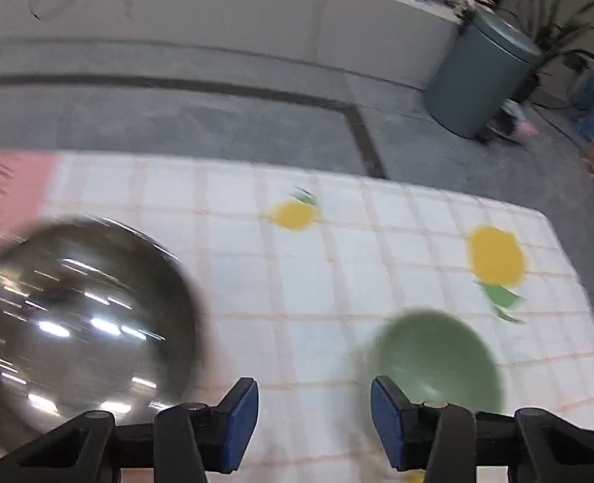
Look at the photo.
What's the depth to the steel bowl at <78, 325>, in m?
0.205
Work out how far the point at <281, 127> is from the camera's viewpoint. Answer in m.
1.116
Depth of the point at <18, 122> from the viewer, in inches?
33.9
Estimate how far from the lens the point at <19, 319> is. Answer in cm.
18.9
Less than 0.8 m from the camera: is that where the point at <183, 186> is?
yes
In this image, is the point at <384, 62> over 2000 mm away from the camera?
no
